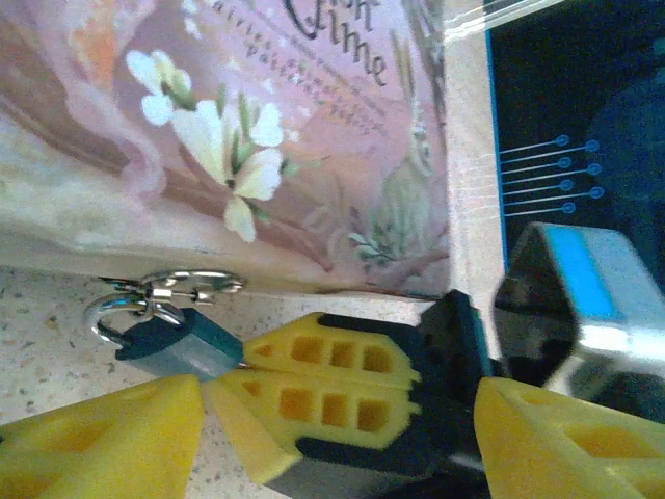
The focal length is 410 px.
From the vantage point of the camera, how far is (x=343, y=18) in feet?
0.391

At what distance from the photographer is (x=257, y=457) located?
0.123 meters

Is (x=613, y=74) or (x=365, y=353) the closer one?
(x=365, y=353)

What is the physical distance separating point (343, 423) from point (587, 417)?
6.9cm

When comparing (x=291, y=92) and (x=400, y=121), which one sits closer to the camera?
(x=291, y=92)

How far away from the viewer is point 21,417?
11.6 centimetres

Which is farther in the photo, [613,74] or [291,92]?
[613,74]

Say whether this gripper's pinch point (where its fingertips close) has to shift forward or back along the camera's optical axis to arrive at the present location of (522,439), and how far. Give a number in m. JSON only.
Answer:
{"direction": "back", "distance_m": 0.021}

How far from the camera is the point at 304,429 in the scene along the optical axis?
11.7 centimetres

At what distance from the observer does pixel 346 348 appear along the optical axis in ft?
0.457

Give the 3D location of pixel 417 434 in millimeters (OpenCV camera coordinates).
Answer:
(25, 55, 120)

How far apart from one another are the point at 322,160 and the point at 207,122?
0.116ft

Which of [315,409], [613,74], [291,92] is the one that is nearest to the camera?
[291,92]

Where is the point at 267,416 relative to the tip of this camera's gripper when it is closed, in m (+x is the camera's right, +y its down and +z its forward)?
(-0.020, 0.015, 0.025)

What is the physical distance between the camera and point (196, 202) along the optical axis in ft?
0.235

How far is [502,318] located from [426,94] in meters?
0.094

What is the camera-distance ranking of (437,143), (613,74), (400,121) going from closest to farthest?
(400,121)
(437,143)
(613,74)

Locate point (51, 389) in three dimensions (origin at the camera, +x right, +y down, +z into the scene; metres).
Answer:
(-0.086, 0.043, 0.123)

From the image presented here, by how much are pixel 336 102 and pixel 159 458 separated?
0.094 m

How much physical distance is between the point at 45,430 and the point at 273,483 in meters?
0.083

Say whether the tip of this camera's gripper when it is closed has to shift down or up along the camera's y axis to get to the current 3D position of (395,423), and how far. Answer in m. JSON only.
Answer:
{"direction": "down", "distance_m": 0.018}

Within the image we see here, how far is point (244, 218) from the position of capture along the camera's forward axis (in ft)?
0.264

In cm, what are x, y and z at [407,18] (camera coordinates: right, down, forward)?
(3.0, -9.1, 15.8)

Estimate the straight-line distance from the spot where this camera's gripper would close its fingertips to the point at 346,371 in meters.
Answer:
0.038

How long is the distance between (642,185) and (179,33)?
2.305 ft

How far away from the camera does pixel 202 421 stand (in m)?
0.096

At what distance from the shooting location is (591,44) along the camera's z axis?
63.5cm
